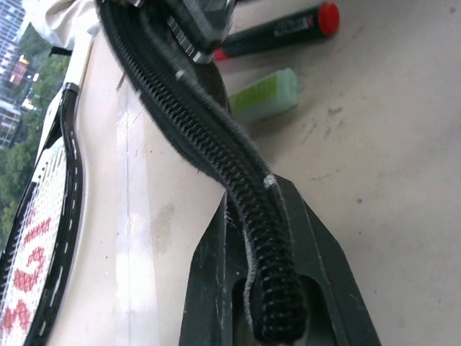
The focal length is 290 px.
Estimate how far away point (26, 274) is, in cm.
36.4
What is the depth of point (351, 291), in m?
0.060
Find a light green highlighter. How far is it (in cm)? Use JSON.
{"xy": [262, 94], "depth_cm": 15.2}
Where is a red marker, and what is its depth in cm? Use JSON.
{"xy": [277, 32], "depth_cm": 15.7}
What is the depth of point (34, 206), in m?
0.426
